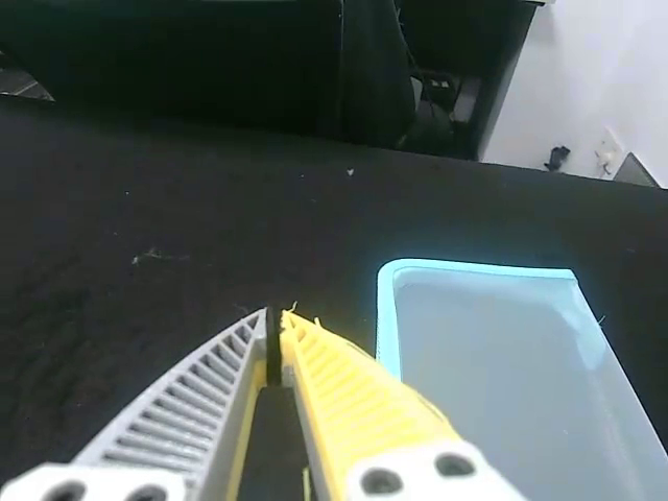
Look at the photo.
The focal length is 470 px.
> Depth estimate for pixel (625, 333), please. Answer in centimeters.
About 29.8 centimeters from the camera.
> farther from camera: pixel (565, 395) or pixel (22, 172)?
Pixel (22, 172) is more distant.
> what is distance of pixel (395, 264) to the camera
Answer in centimeters.
32.1 centimeters.
